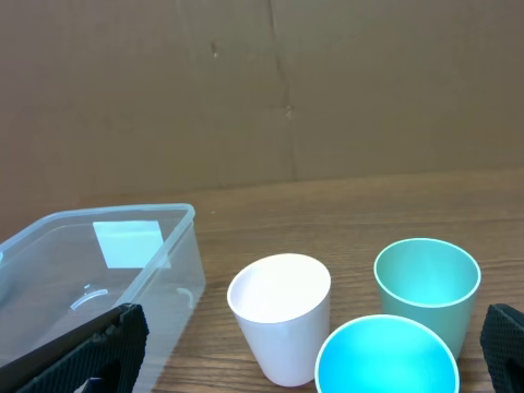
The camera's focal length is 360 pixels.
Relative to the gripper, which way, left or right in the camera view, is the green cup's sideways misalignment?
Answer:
Right.
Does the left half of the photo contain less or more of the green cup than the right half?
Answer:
Less.
